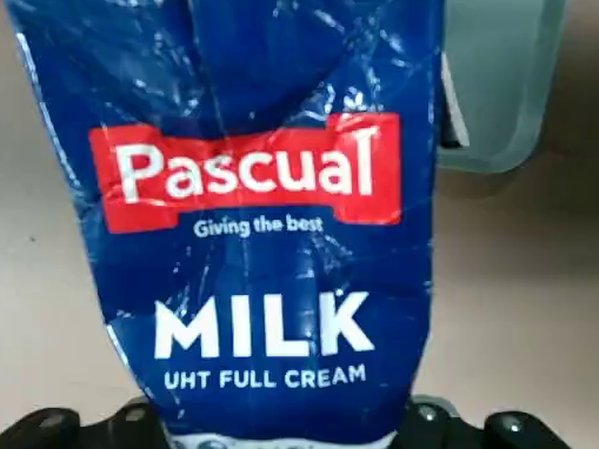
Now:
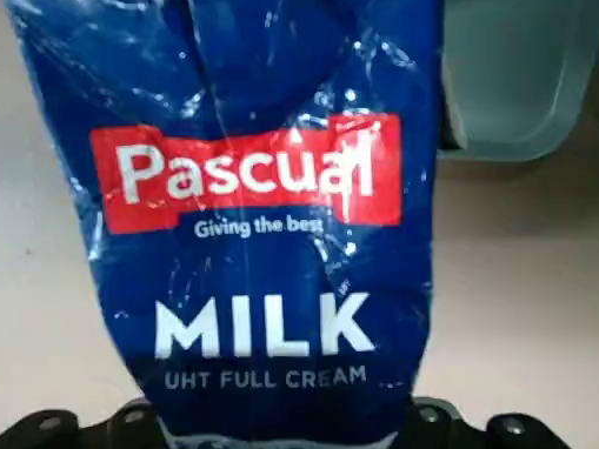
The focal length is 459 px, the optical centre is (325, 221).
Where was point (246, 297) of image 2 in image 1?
moved
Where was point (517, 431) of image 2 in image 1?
on the gripper
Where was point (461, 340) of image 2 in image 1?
[447, 356]
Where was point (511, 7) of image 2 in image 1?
[478, 45]
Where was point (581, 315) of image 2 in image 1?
[561, 333]
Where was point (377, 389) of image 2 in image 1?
moved
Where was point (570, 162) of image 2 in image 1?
[537, 180]
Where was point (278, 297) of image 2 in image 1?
moved
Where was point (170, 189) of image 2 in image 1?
moved
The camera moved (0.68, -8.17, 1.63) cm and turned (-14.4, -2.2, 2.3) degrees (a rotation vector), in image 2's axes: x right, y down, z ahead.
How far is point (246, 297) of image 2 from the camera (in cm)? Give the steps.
In image 1: it moved, so can't triangulate
Depth by eye: about 8.0 cm
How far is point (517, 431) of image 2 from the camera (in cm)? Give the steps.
In image 1: it moves with the camera, so can't triangulate
Depth by eye: about 9.9 cm
